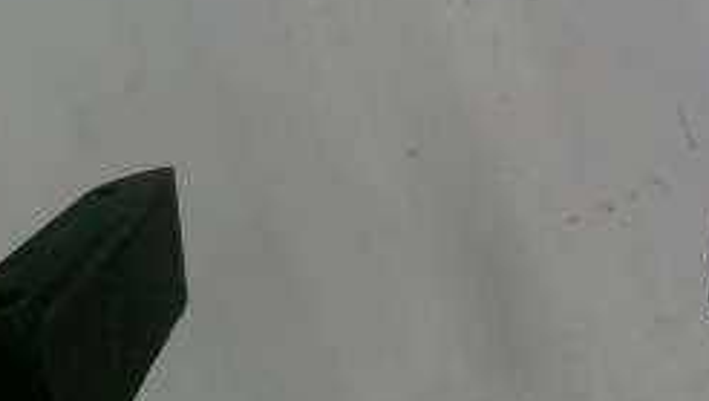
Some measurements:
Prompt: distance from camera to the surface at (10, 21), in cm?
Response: Approximately 22.3 centimeters.

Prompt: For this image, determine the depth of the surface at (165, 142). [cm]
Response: 21.9 centimeters from the camera.

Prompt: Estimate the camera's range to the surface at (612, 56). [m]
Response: The surface at (612, 56) sits about 0.197 meters away.

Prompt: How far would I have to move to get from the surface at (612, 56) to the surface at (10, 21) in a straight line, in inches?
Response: I'd say 8.2 inches.

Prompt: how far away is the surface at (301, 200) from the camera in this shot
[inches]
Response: Somewhere near 8.4 inches.

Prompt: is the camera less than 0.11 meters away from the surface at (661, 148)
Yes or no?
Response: No.

